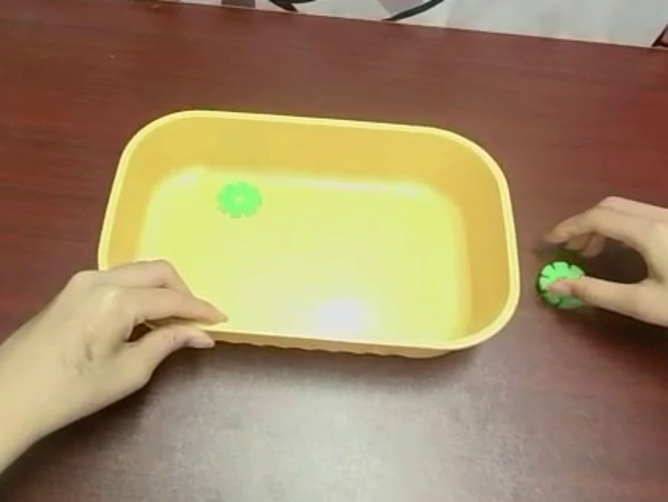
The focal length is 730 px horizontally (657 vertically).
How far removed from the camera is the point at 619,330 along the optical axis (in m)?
0.509

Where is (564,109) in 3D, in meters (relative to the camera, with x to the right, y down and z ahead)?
(0.182, -0.126, 0.591)

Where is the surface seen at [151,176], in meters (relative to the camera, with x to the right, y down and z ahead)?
(-0.117, -0.052, 0.453)

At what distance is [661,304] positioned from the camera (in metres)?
0.443

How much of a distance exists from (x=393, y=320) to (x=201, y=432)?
0.140 m

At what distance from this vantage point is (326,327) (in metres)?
0.469

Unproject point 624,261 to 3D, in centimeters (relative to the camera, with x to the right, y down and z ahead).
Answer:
(18.7, 0.6, 50.2)

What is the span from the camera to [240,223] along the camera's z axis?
19.89 inches

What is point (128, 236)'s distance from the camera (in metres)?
0.452

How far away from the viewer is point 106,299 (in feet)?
1.117

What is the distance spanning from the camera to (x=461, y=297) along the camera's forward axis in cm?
48.5

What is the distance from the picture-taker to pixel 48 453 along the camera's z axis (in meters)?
0.425

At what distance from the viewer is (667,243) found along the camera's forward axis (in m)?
0.442

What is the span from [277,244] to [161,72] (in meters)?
0.198
